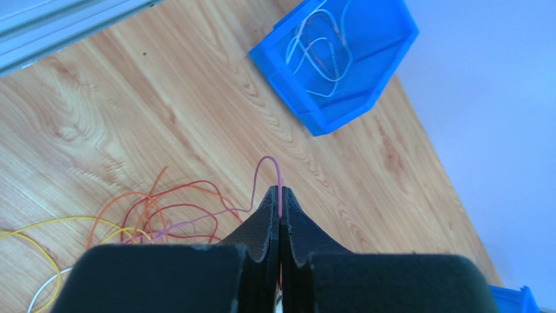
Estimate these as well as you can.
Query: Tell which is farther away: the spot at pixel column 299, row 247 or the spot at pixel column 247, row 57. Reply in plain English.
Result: The spot at pixel column 247, row 57, I'd say.
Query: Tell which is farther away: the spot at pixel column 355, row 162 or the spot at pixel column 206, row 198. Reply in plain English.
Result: The spot at pixel column 355, row 162, I'd say.
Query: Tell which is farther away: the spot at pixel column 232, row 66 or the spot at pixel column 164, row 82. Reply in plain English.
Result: The spot at pixel column 232, row 66, I'd say.
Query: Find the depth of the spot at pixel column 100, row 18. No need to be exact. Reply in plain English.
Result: Looks like 30 cm.
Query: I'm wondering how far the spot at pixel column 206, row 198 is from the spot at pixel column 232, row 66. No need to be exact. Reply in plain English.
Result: About 18 cm.
